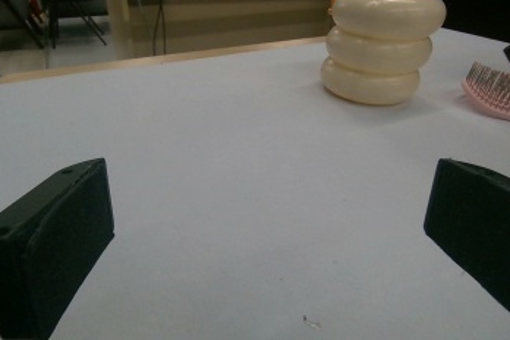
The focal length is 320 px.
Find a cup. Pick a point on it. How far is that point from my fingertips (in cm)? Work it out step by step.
Where the fingertips would meet: pixel (262, 169), depth ~ 11.2 cm
Cup: pixel (381, 49), depth ~ 29.5 cm
Forward = object depth - fingertip depth = 29.5 - 11.2 = 18.3 cm
Right of the fingertips ~ 12.7 cm
Down from the fingertips ~ -10.9 cm
Total distance = sqrt(forward**2 + right**2 + down**2) = sqrt(18.3**2 + 12.7**2 + (-10.9)**2) = 24.8 cm
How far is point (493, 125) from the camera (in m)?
0.305
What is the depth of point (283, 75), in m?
0.402
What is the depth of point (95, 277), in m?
0.158
